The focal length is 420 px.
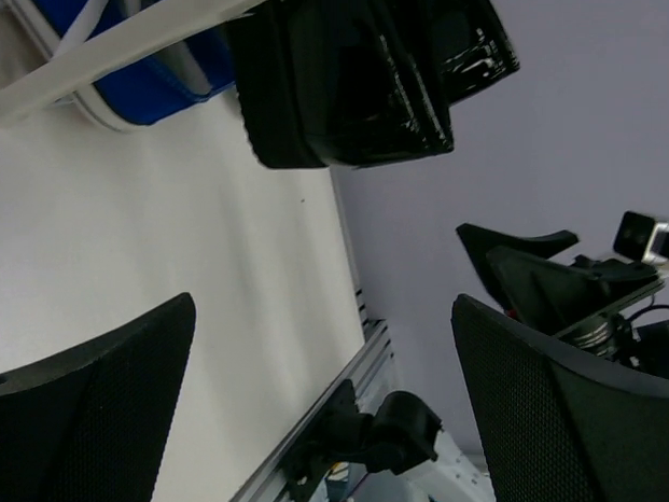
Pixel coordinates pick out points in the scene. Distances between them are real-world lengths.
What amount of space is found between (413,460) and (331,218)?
0.379 meters

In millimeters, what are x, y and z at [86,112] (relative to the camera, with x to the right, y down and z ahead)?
(-170, -95, 288)

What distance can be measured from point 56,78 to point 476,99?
625mm

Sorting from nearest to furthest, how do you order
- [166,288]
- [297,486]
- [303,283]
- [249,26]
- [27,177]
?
[249,26], [27,177], [166,288], [297,486], [303,283]

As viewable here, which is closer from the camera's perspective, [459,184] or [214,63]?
[214,63]

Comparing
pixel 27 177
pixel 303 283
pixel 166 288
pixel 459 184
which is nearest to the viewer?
pixel 27 177

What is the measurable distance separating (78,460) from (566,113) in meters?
0.744

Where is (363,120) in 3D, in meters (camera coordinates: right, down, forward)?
(0.015, -0.066, 0.215)

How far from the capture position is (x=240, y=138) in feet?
1.649

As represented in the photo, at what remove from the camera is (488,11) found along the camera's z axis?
245 mm

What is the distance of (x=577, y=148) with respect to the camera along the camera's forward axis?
655 mm

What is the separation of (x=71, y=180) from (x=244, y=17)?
19.1cm

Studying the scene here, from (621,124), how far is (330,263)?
19.01 inches

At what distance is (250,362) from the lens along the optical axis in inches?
18.32

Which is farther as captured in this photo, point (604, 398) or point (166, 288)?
point (166, 288)

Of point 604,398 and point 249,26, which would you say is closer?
point 604,398

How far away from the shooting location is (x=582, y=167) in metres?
0.660

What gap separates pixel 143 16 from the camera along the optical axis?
18.8 centimetres

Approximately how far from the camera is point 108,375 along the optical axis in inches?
3.58

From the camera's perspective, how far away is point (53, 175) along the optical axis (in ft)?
0.976

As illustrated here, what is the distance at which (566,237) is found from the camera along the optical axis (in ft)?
1.341

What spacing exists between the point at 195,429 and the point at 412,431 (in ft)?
0.806

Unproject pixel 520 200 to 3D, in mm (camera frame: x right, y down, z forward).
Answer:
(311, -84, 705)
